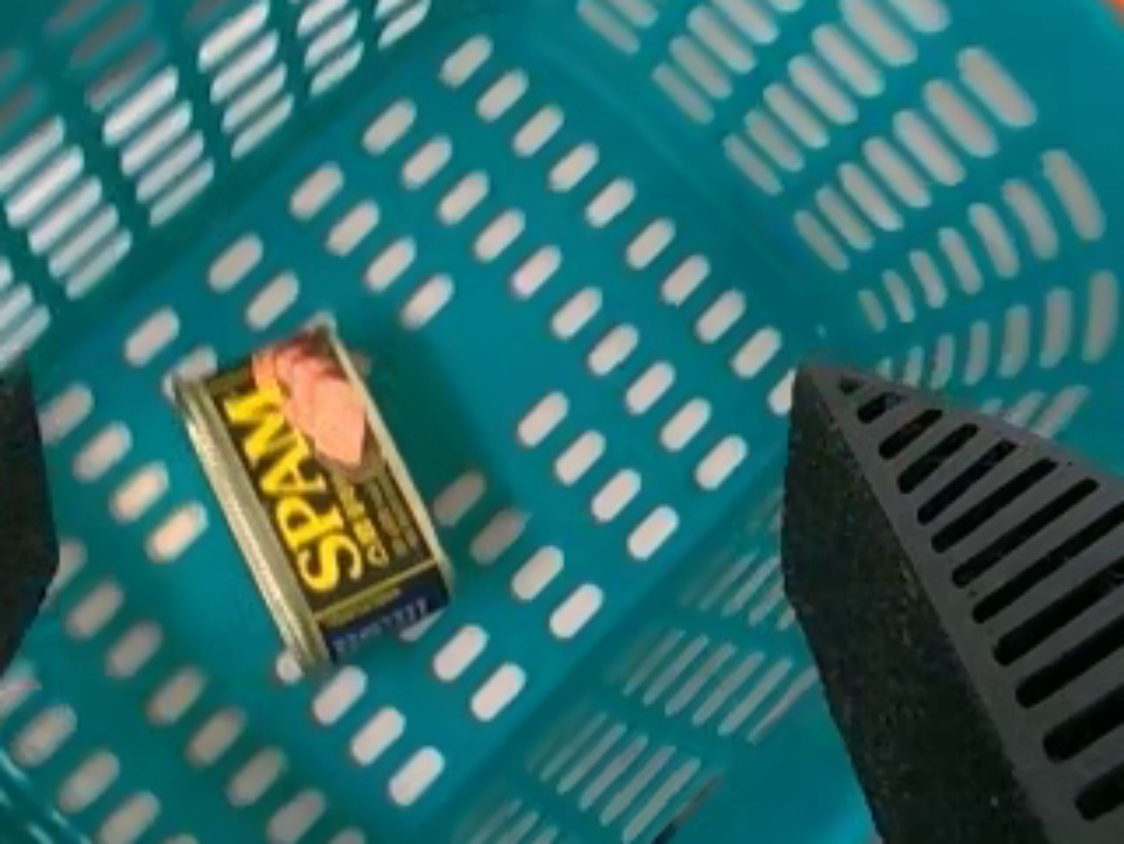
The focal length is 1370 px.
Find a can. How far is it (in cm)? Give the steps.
Position in the image: (323, 513)
Edge pixels: (252, 356), (382, 635)
Span in pixels = √((382 − 252)² + (635 − 356)²) = 308 px
Actual span ≈ 9.0 cm
Depth = focal length × actual span / span in pixels = 1370 × 9.0 / 308 = 40.0 cm
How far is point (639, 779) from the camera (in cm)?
34.6
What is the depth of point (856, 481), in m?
0.115
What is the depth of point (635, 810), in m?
0.331
